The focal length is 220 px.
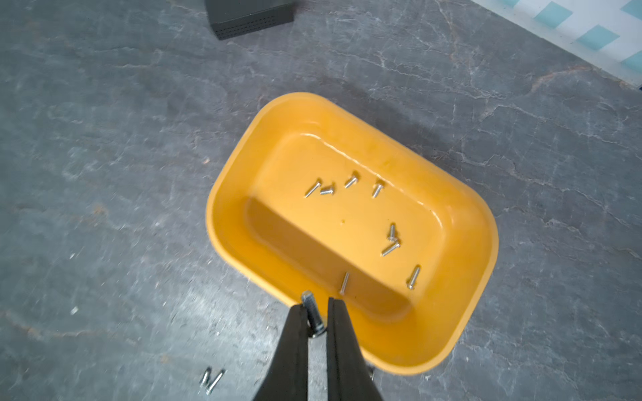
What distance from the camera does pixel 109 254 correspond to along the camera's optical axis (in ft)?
0.88

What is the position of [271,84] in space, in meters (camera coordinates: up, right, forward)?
(0.128, -0.056, 0.281)

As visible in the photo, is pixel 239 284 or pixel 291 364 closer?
pixel 291 364

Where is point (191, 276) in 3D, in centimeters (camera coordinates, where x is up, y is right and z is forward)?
(-9.0, -14.7, 26.4)

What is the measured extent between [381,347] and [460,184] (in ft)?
0.50

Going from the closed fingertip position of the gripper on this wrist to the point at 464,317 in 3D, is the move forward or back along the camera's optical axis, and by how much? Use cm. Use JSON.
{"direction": "forward", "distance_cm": 9.5}

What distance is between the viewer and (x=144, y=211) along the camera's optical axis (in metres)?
0.27

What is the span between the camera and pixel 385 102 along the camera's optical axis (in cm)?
27.6

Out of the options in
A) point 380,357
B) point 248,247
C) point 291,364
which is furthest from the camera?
point 248,247

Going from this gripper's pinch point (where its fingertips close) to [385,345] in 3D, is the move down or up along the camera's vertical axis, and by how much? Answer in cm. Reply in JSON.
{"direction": "down", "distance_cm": 8.0}

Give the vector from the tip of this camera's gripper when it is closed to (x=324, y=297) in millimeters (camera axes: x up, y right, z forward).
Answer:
(-53, 9, 147)

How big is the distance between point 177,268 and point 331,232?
0.613 feet

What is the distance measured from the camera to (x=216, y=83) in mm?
284

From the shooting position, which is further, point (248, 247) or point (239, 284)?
point (239, 284)

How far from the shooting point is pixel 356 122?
0.21 meters

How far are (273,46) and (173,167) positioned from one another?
7.46 inches

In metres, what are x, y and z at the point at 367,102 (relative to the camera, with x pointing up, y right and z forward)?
(0.106, 0.063, 0.276)

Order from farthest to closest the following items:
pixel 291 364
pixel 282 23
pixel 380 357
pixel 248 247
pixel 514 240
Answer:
1. pixel 282 23
2. pixel 514 240
3. pixel 248 247
4. pixel 380 357
5. pixel 291 364

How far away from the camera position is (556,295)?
0.25 metres

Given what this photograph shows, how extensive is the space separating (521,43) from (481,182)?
0.17 m

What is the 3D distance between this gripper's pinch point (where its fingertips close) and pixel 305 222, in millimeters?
169

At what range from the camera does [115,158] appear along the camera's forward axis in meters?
0.28

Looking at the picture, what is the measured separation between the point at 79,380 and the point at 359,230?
358 millimetres

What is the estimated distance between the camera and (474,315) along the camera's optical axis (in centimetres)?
25.3

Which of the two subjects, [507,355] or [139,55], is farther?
[139,55]

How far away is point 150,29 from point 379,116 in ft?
1.03

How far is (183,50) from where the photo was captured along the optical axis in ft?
0.95
